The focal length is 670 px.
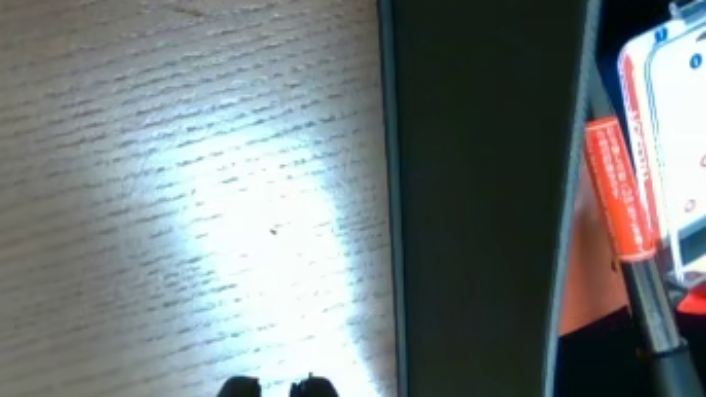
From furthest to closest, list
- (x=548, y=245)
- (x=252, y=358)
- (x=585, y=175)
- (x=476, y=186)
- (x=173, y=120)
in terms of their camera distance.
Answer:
(x=252, y=358) → (x=585, y=175) → (x=173, y=120) → (x=476, y=186) → (x=548, y=245)

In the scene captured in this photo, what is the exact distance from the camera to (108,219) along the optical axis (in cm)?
17.0

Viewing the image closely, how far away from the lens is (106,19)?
0.481ft

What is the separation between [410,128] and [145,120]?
66mm

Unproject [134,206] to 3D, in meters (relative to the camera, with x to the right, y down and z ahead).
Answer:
(-0.057, 0.002, 0.170)

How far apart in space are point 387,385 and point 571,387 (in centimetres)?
5.8

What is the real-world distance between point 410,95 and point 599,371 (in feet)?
0.399

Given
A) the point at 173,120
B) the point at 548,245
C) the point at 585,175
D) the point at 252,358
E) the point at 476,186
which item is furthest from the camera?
the point at 252,358

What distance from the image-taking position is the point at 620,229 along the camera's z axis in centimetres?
17.1

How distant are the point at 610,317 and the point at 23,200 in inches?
7.25

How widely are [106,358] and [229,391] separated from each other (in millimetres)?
120

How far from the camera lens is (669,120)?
178 millimetres

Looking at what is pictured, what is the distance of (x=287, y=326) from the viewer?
0.205 metres

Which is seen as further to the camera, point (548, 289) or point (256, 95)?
point (256, 95)

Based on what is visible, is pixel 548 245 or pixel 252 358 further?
pixel 252 358

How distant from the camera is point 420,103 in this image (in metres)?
0.158

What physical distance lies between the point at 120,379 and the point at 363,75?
11.4 cm

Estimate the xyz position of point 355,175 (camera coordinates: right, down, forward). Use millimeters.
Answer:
(0, -6, 187)

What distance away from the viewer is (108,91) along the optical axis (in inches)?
6.08

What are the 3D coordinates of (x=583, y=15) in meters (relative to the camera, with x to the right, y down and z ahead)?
(0.031, -0.025, 0.092)

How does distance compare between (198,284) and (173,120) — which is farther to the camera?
(198,284)

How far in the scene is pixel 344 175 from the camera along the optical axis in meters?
0.186

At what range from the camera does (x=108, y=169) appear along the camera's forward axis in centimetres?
16.4
